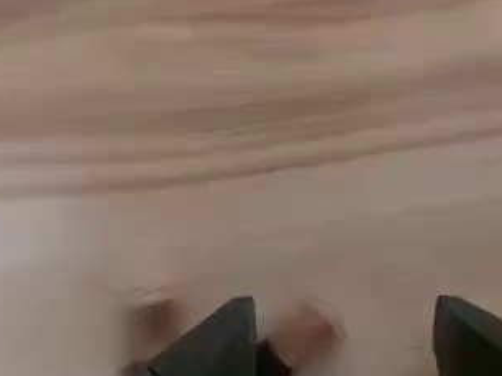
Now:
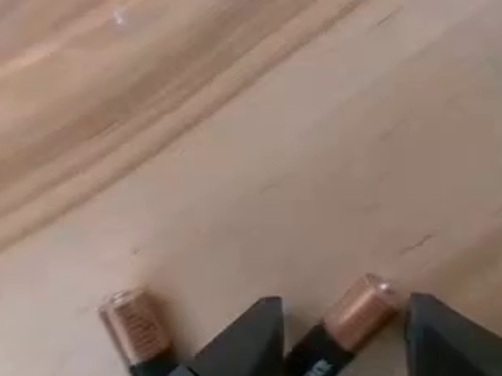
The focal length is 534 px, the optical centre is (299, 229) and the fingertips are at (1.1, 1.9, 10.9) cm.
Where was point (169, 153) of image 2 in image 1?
[242, 182]
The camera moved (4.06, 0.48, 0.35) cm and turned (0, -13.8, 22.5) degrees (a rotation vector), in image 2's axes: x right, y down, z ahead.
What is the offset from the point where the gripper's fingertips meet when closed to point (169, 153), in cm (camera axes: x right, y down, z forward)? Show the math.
In image 1: (242, 182)
Lens distortion: small
Corrected for the turn = (242, 182) rotated by (0, 13.8, -22.5) degrees = (354, 182)
Disparity in x = 354 − 169 = 185 px
Pixels from centre = 354 − 299 = 55 px
Depth = (focal length × move right − pixels from centre × move ahead) ÷ disparity = (534 × 4.06 − 55 × 0.35) ÷ 185 = (2168.04 − 19.25) ÷ 185 = 2148.79 ÷ 185 = 11.6 cm
Right of the camera = (x − centre x) × depth ÷ focal length = (169 − 299) × 11.6 ÷ 534 = -2.8 cm
Down from the camera = (y − centre y) × depth ÷ focal length = (153 − 229) × 11.6 ÷ 534 = -1.7 cm
From the fingertips = (right, down, depth) − fingertips = (-2.8, -1.7, 11.6) − (1.1, 1.9, 10.9) = (-3.9, -3.6, 0.7) cm
Would the fingertips close on that exact spot? no
